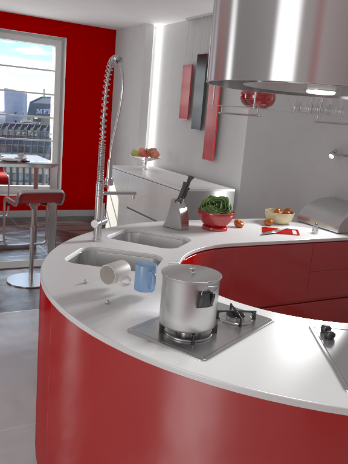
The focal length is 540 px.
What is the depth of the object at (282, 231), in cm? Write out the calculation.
Edges: (262, 231), (298, 231)
Physical size: about 23.5 cm
Size in the image = 298 - 262 = 36 px
Depth = focal length * physical size / size in the image = 540 * 23.5 / 36 = 352.5 cm
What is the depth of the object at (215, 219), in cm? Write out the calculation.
Edges: (198, 212), (234, 215)
Physical size: about 22.1 cm
Size in the image = sqrt((234 - 198)^2 + (215 - 212)^2) = 36 px
Depth = focal length * physical size / size in the image = 540 * 22.1 / 36 = 331.5 cm
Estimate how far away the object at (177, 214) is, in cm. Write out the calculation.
Edges: (175, 199), (175, 229)
Physical size: about 18.2 cm
Size in the image = 229 - 199 = 30 px
Depth = focal length * physical size / size in the image = 540 * 18.2 / 30 = 327.6 cm
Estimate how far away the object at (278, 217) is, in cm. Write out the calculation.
Edges: (264, 212), (293, 218)
Physical size: about 19.9 cm
Size in the image = sqrt((293 - 264)^2 + (218 - 212)^2) = 30 px
Depth = focal length * physical size / size in the image = 540 * 19.9 / 30 = 358.2 cm
